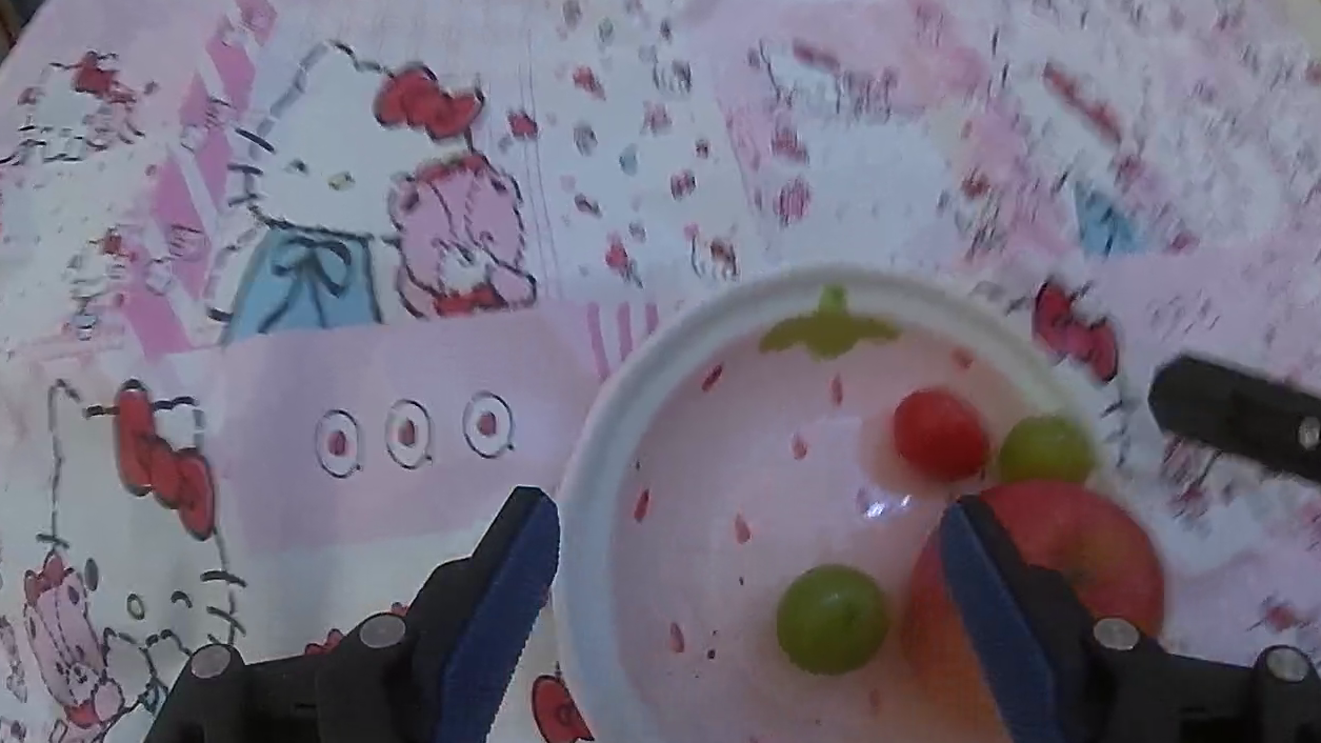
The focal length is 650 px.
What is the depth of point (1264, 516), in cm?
23.5
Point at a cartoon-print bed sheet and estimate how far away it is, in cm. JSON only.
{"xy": [459, 60], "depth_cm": 22.0}
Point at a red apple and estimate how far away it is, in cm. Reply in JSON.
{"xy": [1061, 525], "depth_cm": 15.2}
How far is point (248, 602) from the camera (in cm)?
13.0
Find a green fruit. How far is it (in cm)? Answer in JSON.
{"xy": [834, 611], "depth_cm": 16.5}
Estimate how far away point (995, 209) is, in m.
0.253
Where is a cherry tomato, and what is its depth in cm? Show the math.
Pixel: (939, 436)
Endpoints: (897, 450), (981, 420)
Apparent size = √((981 - 897)² + (450 - 420)²) = 89 px
Real size ≈ 3.0 cm
Distance = focal length · real size / apparent size = 650 · 3.0 / 89 = 21.9 cm
